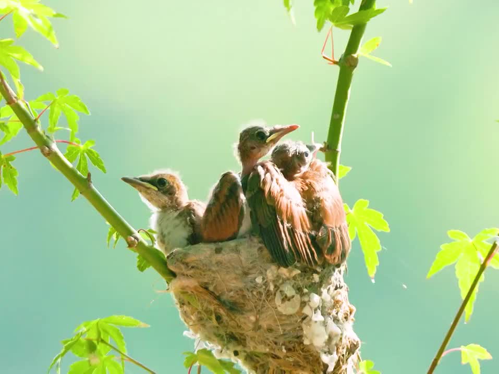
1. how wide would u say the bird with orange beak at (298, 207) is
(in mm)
39
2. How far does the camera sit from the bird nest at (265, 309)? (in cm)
40.5
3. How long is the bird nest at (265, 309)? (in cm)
8.8
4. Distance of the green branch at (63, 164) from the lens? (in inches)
14.1
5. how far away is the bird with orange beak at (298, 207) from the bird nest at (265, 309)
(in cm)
4.5
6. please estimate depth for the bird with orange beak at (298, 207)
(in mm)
402
